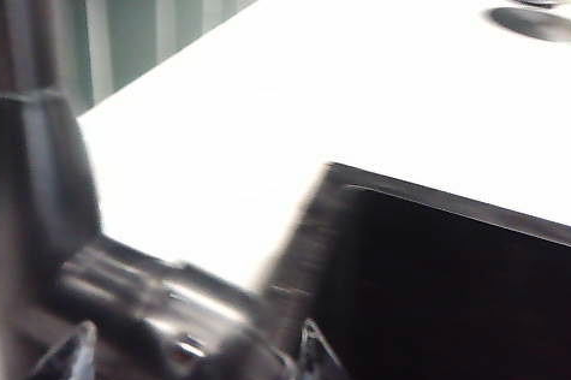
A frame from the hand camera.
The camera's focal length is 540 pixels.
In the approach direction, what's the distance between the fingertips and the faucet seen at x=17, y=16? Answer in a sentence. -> The approach-axis offset between the TCP and the faucet seen at x=17, y=16 is 0.065 meters.
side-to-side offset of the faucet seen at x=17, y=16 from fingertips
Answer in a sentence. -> The arm's lateral step to align the jaws with the faucet seen at x=17, y=16 is 0.048 meters left.
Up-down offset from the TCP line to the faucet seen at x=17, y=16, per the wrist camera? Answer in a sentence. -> The TCP, moving up or down in the tool frame to center on the faucet seen at x=17, y=16, needs to go 0.038 meters up.
